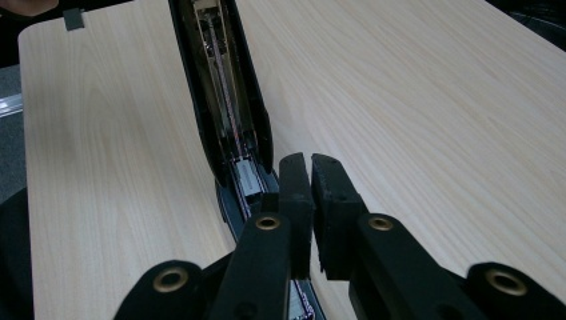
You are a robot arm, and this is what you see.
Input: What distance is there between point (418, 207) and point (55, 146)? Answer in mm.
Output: 340
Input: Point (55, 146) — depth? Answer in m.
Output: 0.276
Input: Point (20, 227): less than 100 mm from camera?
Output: Nope
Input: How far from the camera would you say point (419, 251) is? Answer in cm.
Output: 6.2
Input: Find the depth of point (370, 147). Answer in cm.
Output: 28.1
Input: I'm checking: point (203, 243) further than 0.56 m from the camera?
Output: Nope
